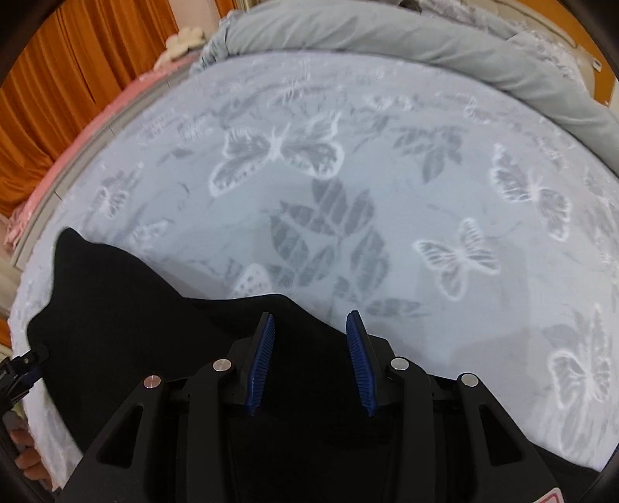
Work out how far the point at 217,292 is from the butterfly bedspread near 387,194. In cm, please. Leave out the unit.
15.2
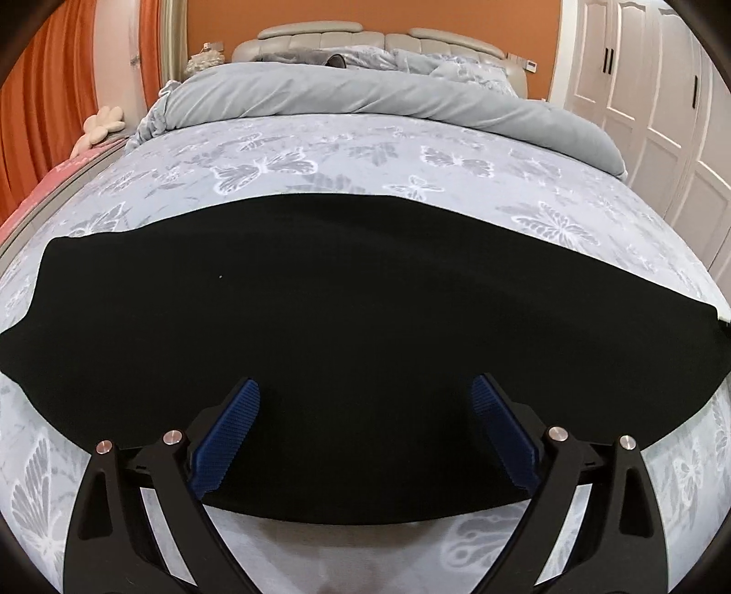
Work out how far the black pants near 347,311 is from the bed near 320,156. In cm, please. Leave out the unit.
30.9
